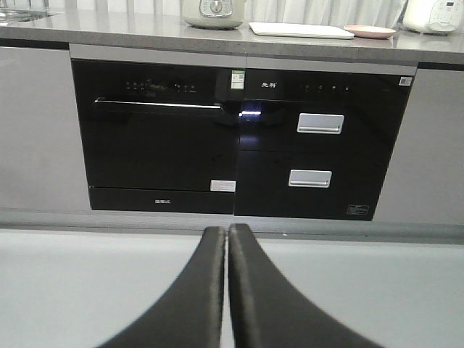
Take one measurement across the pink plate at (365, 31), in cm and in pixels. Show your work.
Real size ~ 17.8 cm
Edges: (344, 29), (392, 34)
Apparent size = sqrt((392 - 344)**2 + (34 - 29)**2) = 48 px
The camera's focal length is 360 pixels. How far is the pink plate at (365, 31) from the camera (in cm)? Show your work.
Distance = focal length * real size / apparent size = 360 * 17.8 / 48 = 133.5 cm
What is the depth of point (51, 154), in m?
1.381
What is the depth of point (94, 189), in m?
1.452
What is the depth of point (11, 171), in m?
1.409
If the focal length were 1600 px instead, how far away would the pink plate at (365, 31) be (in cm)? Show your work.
Distance = focal length * real size / apparent size = 1600 * 17.8 / 48 = 593.3 cm
